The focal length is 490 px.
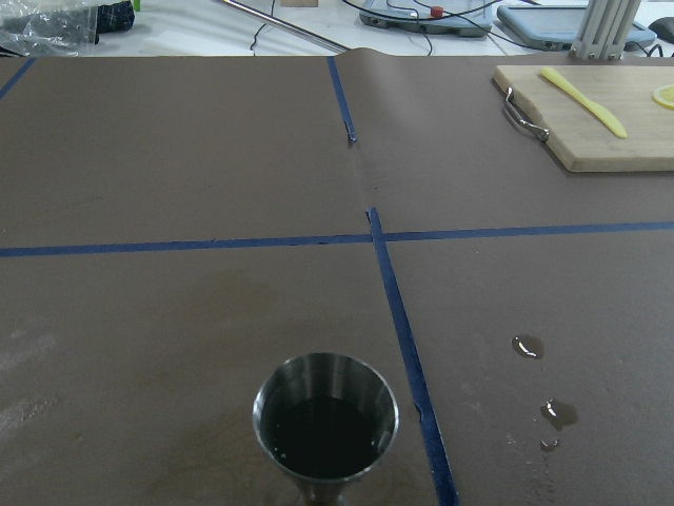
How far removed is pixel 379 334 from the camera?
1.089 feet

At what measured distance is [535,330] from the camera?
34.1 centimetres

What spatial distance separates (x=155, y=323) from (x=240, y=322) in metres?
0.057

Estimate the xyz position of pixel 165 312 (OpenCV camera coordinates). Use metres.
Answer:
(-0.119, 0.039, 0.340)

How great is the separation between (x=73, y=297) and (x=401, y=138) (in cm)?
35.3

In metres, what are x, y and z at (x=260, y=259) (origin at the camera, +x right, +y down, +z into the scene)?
(-0.060, 0.003, 0.382)

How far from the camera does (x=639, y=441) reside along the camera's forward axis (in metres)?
0.282

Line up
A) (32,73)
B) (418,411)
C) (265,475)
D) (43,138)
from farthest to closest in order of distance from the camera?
(32,73)
(43,138)
(418,411)
(265,475)

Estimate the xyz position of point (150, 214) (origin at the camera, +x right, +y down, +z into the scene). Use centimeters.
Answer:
(-16.0, -3.5, 41.9)

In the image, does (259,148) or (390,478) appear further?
(259,148)

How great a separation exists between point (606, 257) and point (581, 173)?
129 mm

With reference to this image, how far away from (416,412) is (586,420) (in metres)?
0.101

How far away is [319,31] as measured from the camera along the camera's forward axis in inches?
42.55

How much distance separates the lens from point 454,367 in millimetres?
315

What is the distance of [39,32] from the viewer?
0.858 meters

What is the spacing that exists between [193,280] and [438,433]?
0.202 meters

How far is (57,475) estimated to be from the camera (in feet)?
0.835

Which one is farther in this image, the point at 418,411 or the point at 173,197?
the point at 173,197

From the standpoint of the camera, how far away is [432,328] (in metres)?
0.338

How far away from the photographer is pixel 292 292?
1.174 feet

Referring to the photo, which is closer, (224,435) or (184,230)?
(224,435)

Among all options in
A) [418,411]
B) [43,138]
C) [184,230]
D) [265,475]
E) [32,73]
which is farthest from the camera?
[32,73]

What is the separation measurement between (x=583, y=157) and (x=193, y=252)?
383mm
